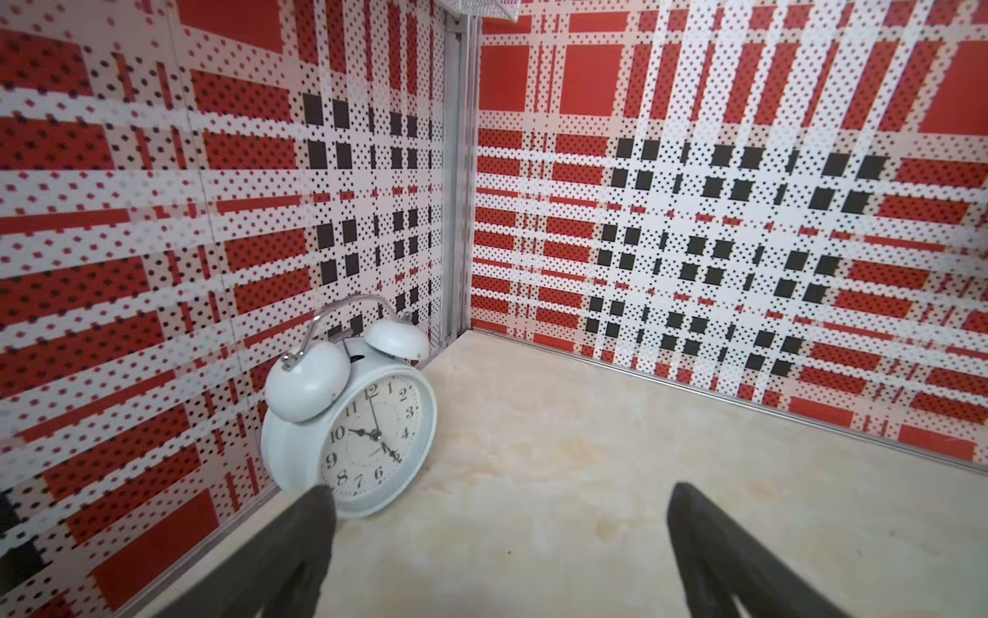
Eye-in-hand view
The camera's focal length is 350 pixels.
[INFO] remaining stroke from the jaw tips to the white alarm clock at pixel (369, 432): 11.8 cm
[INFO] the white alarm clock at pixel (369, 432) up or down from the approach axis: Down
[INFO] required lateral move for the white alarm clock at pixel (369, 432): Left
